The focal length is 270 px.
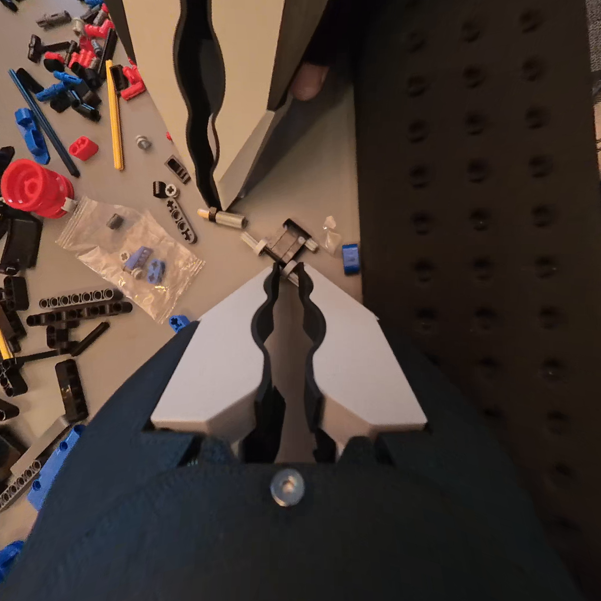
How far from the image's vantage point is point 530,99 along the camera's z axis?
0.119m

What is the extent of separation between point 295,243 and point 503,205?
0.094 meters

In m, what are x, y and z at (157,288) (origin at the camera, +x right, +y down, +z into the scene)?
(-0.087, -0.008, 0.163)

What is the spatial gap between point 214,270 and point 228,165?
0.059 metres

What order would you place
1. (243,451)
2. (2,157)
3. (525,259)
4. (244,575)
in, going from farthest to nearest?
(2,157) > (243,451) > (525,259) > (244,575)

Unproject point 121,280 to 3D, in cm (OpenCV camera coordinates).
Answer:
(-11.2, -1.3, 16.5)

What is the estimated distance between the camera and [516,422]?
0.118 meters

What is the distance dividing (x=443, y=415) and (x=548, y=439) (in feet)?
0.285

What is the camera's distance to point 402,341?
0.087m

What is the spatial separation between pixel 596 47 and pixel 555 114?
2.99 inches

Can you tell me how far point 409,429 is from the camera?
0.064 meters

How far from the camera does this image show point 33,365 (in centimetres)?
17.5

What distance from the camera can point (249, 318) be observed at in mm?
94

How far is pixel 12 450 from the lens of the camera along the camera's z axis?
169 millimetres

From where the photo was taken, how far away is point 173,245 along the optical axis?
6.36 inches

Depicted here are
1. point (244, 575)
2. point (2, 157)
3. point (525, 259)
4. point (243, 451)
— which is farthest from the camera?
point (2, 157)

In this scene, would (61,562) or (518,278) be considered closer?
(61,562)

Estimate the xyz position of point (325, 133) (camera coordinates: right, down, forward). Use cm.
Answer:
(1.3, -9.2, 15.0)

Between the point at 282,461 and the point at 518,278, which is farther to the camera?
the point at 282,461

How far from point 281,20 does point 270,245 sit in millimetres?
88

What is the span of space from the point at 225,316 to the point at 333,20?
16.2 centimetres

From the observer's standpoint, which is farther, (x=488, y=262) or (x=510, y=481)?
(x=488, y=262)

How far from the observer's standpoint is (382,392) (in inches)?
2.82
